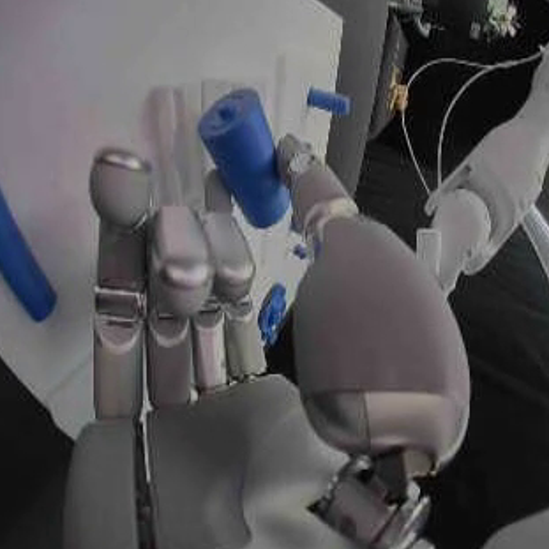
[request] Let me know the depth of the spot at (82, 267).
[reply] 9.0 centimeters
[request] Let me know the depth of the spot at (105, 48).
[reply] 6.1 centimeters
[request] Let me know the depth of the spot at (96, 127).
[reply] 7.3 centimeters
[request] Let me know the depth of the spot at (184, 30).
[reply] 8.6 centimeters
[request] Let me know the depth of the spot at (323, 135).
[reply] 29.0 centimeters
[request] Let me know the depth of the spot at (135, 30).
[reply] 6.8 centimeters
